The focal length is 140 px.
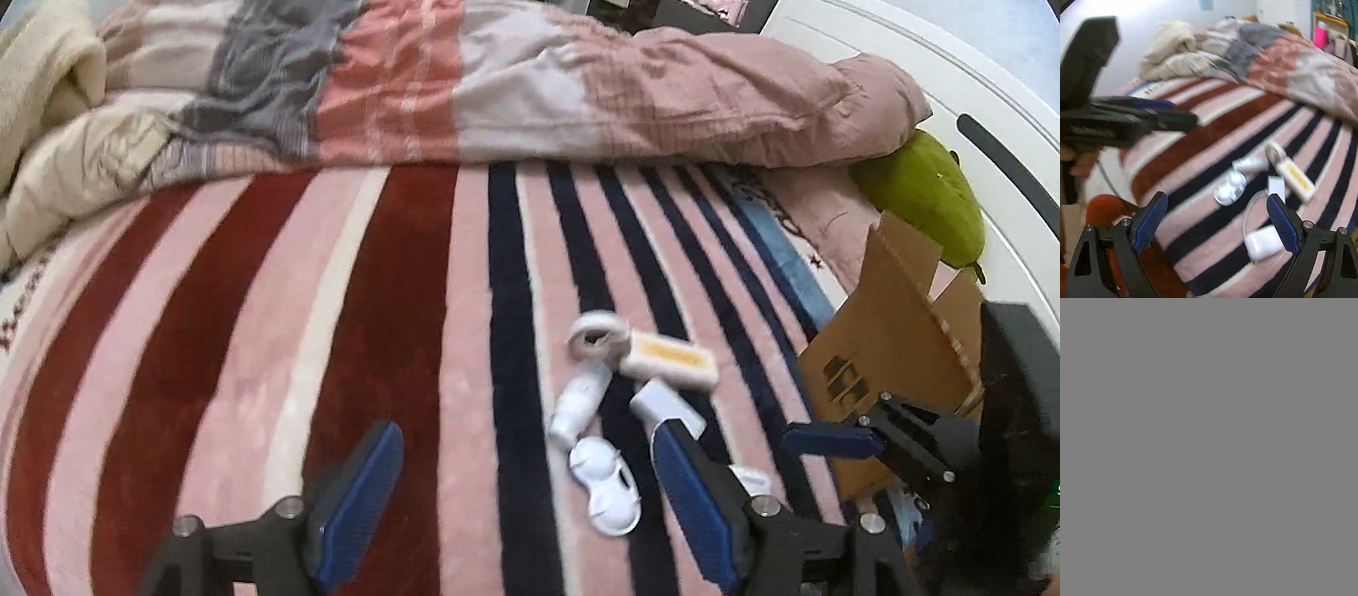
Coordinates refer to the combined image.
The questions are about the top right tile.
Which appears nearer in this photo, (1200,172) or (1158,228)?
(1158,228)

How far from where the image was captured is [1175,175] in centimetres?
25.6

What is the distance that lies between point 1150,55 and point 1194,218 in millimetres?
732

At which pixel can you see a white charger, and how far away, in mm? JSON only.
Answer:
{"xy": [1263, 245], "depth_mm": 143}

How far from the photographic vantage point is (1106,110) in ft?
0.316

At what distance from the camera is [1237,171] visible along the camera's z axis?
0.238m

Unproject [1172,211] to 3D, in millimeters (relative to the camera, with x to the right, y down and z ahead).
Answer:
(-62, 102, 210)

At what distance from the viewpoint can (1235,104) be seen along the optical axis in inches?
15.36

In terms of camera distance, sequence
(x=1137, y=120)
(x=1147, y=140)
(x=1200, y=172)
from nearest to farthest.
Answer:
(x=1137, y=120)
(x=1200, y=172)
(x=1147, y=140)

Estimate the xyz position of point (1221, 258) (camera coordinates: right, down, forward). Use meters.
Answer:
(0.015, 0.153, 0.153)

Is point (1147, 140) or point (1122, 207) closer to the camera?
point (1122, 207)

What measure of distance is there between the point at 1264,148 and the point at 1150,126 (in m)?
0.230

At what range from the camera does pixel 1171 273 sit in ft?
0.471

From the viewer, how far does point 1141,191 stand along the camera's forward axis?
251 millimetres

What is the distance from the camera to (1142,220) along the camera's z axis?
7.2 cm

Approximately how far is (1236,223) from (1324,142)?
0.281 m

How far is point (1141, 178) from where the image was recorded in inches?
10.58

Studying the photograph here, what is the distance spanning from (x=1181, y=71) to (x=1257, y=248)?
68.6 cm
